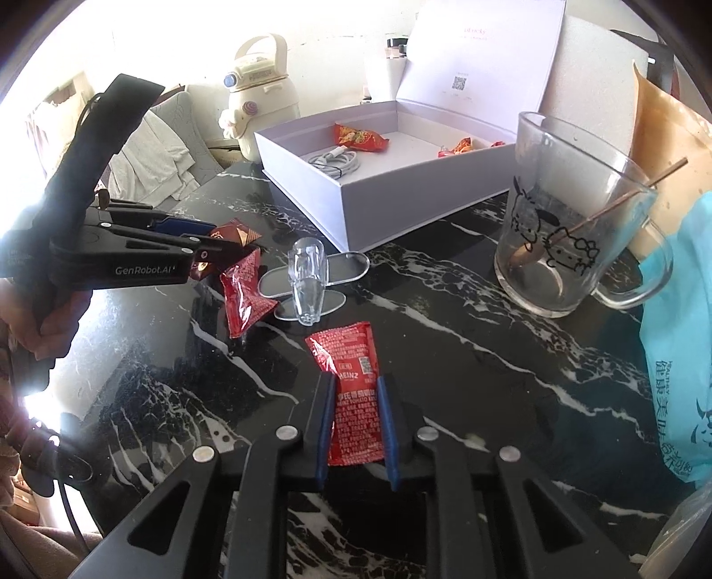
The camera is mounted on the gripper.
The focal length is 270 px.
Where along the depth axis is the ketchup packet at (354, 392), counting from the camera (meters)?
Roughly 0.118 m.
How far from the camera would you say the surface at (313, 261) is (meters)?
Roughly 0.162 m.
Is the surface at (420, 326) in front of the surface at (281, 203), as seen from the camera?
Yes.
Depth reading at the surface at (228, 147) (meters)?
Roughly 0.850 m.
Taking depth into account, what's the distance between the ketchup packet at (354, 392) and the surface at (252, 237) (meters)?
Roughly 0.152 m.
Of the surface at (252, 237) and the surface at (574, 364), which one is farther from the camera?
The surface at (252, 237).
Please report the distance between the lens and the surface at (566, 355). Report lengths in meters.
Roughly 0.130 m.
